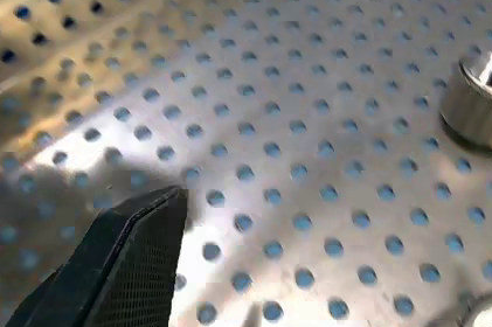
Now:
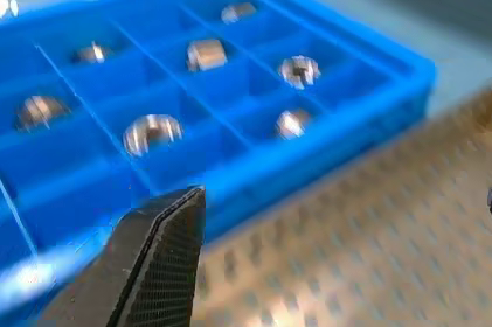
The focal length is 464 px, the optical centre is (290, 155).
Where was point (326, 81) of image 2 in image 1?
out of view
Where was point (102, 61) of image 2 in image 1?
out of view
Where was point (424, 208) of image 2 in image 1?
out of view
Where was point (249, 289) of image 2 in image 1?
out of view
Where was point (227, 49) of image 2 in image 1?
out of view
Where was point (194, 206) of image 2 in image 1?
on the gripper
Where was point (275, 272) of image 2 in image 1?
out of view
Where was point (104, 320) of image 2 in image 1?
on the gripper
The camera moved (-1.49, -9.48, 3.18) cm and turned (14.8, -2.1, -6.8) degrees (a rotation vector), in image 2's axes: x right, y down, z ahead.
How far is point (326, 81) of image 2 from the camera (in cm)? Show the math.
Match in image 1: out of view, so can't triangulate
Depth ≈ 31.3 cm
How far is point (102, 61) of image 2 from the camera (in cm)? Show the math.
Match in image 1: out of view, so can't triangulate
Depth ≈ 31.2 cm
